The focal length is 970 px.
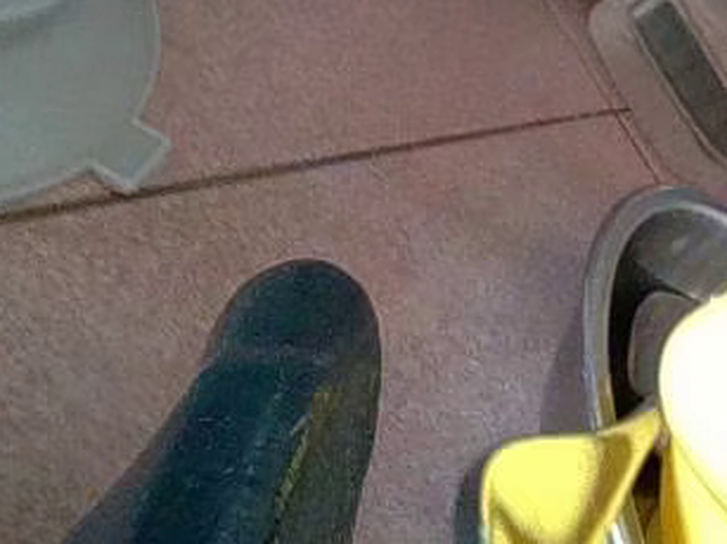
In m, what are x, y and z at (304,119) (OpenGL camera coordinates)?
(-0.010, 0.028, -0.177)

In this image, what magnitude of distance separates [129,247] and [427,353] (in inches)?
2.21

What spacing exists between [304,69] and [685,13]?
15.1 cm

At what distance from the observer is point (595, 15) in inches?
11.62

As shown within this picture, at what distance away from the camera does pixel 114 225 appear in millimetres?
138

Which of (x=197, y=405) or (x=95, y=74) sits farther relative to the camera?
(x=95, y=74)

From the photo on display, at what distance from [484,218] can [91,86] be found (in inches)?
3.50

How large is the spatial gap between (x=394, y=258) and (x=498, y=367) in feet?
0.094

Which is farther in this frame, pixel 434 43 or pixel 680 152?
pixel 680 152

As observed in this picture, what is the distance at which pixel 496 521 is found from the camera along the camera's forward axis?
0.114m

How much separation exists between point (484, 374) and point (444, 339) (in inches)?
0.41

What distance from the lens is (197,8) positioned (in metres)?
0.173

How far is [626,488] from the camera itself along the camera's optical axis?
0.417 feet

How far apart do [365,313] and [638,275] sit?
10.7 centimetres

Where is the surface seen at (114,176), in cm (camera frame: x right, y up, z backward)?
(-3.5, 1.4, -14.1)

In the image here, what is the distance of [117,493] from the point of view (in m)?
0.070

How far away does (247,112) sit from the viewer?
16.8 cm

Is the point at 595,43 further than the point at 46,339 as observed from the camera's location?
Yes

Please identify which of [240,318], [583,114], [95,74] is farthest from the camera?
[583,114]

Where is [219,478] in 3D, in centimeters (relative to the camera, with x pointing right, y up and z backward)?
(-0.9, -1.4, -6.6)

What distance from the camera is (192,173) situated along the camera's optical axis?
15.2cm

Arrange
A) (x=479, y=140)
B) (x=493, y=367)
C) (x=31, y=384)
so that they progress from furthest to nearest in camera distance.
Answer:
1. (x=479, y=140)
2. (x=493, y=367)
3. (x=31, y=384)

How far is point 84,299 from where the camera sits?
12.9 cm
